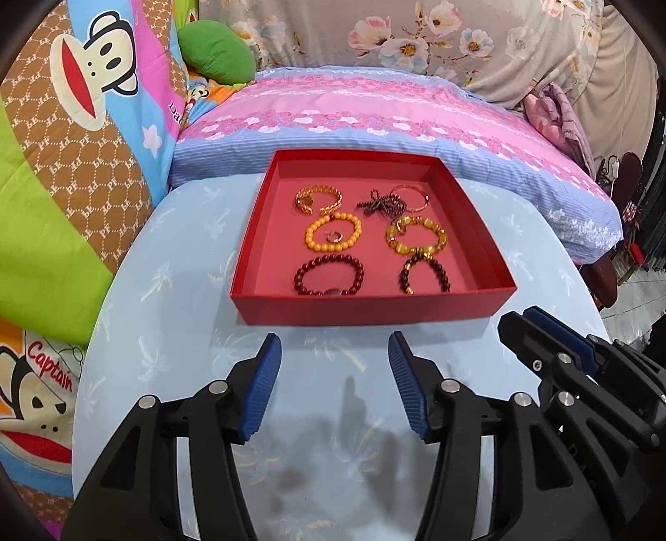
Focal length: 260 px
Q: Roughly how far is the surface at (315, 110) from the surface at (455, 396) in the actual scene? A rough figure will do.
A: 57 centimetres
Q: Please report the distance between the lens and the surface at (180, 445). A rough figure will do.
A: 14 centimetres
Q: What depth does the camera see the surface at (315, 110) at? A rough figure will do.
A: 48 centimetres
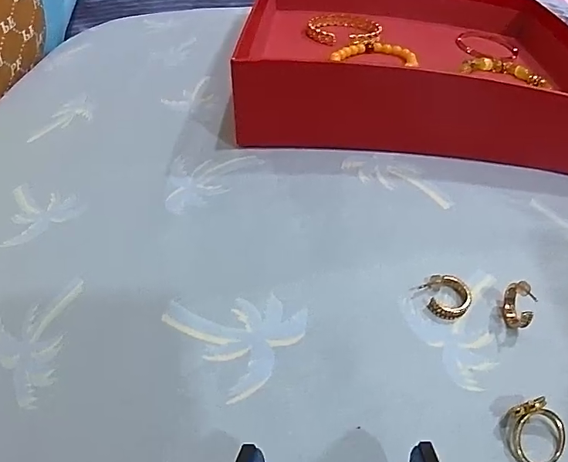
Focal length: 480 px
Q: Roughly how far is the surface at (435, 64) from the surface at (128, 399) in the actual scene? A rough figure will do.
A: 31 centimetres
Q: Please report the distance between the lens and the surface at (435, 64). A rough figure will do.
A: 33 centimetres
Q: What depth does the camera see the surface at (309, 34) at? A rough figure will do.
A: 36 centimetres
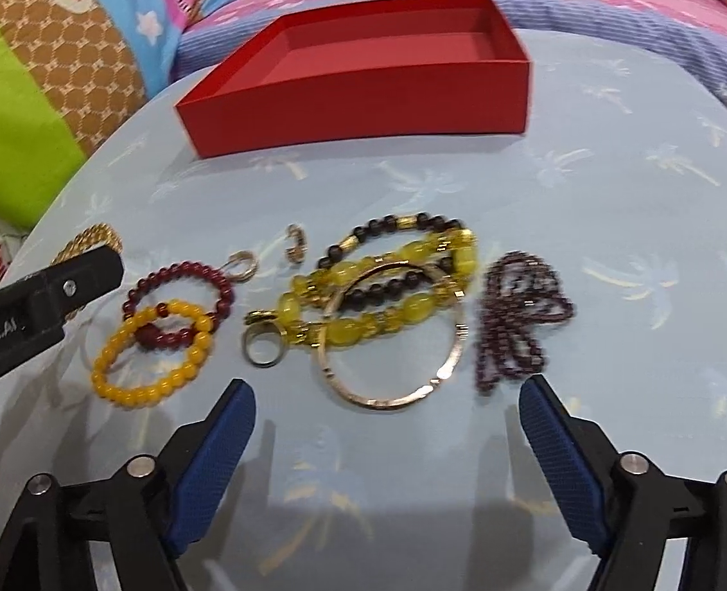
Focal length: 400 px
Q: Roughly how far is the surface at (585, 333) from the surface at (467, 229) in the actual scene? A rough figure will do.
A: 8 centimetres
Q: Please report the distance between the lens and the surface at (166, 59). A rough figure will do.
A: 46 centimetres
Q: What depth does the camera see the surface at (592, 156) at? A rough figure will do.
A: 20 centimetres
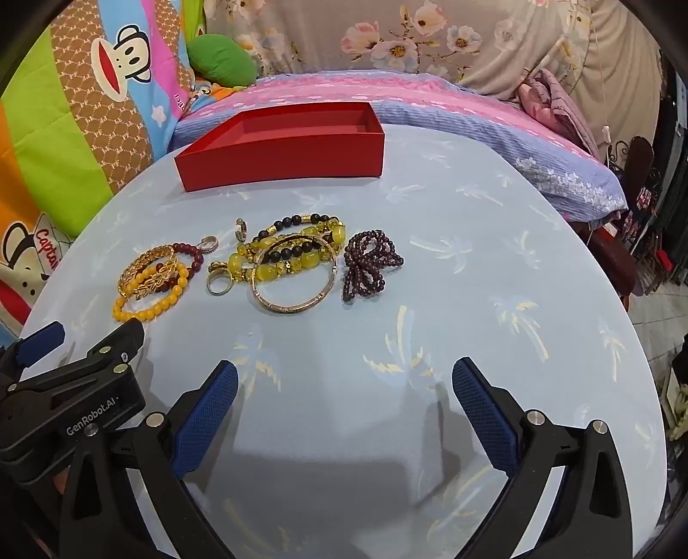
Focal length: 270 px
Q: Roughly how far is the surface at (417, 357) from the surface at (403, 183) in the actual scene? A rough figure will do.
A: 20 centimetres
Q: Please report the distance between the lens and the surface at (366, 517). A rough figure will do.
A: 8 centimetres
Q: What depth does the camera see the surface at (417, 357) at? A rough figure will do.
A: 14 centimetres
